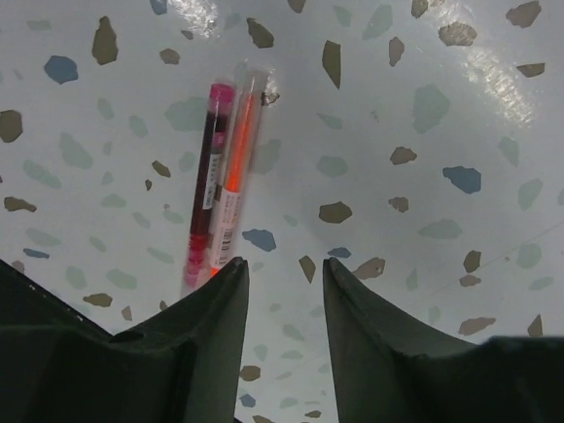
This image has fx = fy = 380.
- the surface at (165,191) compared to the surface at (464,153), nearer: the surface at (464,153)
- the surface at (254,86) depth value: 0.162 m
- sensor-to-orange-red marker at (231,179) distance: 0.178 m
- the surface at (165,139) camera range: 0.182 m
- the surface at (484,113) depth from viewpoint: 0.156 m
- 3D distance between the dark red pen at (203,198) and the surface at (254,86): 0.058 m
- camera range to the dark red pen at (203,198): 0.184 m
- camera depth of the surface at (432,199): 0.179 m
